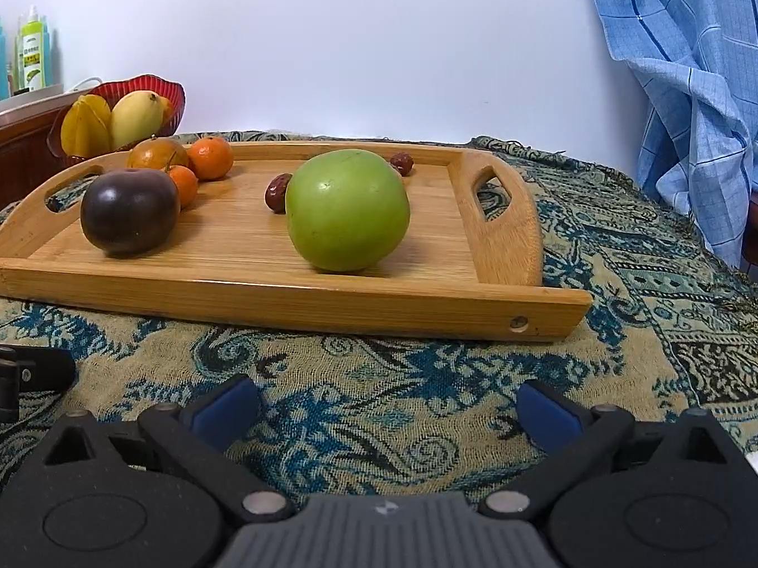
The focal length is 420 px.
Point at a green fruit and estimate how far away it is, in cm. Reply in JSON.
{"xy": [347, 199], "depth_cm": 17.6}
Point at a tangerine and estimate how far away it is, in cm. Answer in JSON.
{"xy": [211, 154], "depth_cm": 31.7}
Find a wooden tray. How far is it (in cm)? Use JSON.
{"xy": [229, 278], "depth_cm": 16.7}
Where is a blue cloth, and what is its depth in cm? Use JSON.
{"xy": [723, 134], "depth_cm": 38.0}
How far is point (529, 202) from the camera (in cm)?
22.0
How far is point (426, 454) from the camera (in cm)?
13.4
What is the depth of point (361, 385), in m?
0.160
